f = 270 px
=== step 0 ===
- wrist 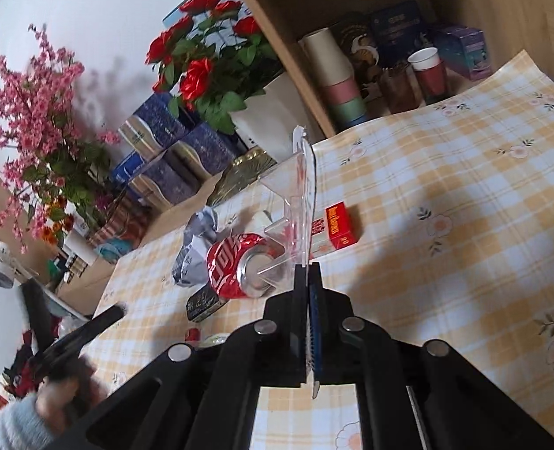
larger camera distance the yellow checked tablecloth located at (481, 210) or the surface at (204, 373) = yellow checked tablecloth located at (481, 210)
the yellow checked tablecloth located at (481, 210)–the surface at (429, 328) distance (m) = 0.144
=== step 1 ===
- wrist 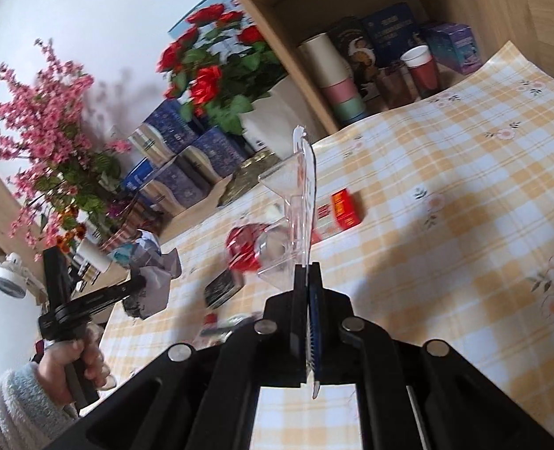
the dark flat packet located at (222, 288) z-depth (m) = 0.404
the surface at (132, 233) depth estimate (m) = 0.856
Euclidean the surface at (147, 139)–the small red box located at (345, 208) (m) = 0.721
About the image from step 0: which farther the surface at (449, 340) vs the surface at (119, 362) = surface at (119, 362)
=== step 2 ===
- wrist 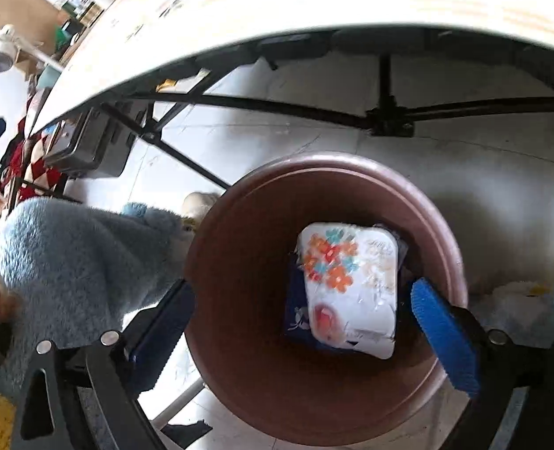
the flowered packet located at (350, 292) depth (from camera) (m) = 0.276
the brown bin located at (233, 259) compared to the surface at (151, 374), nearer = surface at (151, 374)
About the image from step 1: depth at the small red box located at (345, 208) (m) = 0.346
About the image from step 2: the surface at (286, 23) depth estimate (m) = 0.072
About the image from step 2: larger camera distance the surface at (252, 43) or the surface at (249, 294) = surface at (249, 294)
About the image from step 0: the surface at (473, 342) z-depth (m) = 0.165
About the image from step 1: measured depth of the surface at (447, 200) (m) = 0.275
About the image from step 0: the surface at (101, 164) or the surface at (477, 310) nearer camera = surface at (477, 310)
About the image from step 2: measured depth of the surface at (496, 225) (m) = 0.406
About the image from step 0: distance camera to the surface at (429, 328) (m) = 0.199
